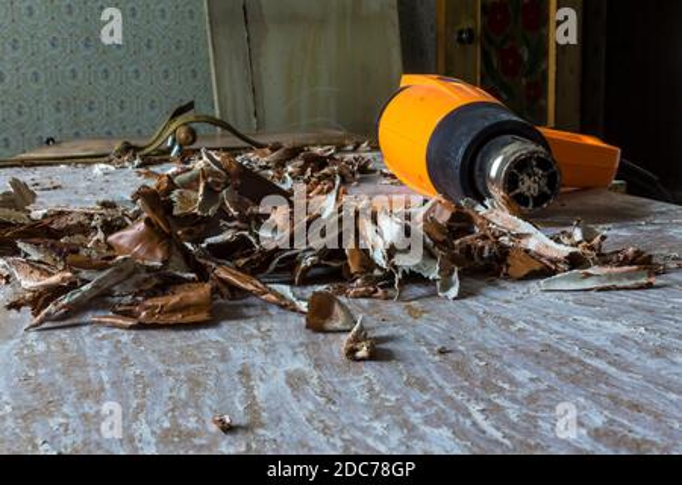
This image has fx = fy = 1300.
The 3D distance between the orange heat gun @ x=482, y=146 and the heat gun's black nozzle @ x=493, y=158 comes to 20 millimetres.
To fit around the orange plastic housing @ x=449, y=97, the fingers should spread 78 millimetres.
